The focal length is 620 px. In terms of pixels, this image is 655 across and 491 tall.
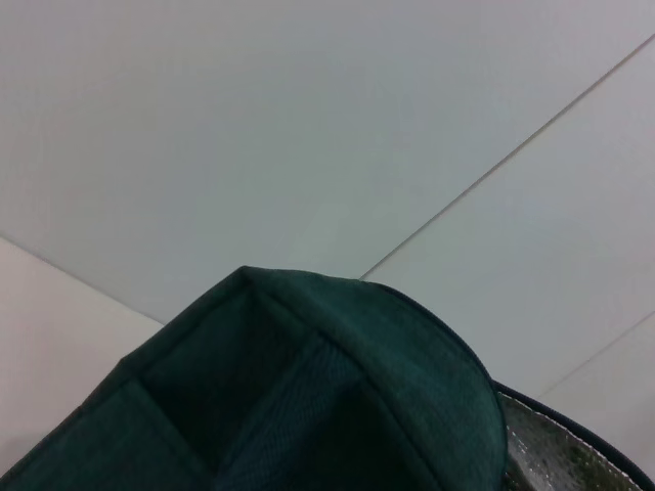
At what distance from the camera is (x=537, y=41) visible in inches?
17.53

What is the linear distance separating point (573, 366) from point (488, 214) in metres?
0.322

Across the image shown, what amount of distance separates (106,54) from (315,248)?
21.3 centimetres

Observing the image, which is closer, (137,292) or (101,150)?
(101,150)

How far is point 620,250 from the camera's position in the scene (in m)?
0.640

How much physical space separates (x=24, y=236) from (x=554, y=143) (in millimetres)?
404

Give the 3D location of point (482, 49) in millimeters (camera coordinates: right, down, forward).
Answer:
(112, -138, 435)

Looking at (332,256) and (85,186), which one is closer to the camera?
(85,186)

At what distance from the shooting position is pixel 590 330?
720 millimetres

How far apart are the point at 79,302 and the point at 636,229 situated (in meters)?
0.522

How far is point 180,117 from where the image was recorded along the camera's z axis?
39.1 centimetres

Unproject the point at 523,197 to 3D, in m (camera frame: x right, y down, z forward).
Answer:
(0.175, -0.044, 0.542)

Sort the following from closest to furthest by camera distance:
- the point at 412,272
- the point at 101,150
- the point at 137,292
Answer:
the point at 101,150
the point at 137,292
the point at 412,272

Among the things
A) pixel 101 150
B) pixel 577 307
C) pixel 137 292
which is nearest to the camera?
pixel 101 150

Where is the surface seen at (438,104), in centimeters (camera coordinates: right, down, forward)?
(8.5, -10.3, 45.1)

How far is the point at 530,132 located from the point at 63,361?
375mm

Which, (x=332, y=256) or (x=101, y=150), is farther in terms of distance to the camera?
(x=332, y=256)

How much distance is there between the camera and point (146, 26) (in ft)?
1.153

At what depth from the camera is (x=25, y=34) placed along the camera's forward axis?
333 mm

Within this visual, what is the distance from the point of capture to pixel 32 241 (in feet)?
1.334

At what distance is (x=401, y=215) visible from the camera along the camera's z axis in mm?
506

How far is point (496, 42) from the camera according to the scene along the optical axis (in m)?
0.435

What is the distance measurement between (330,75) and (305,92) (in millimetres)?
19
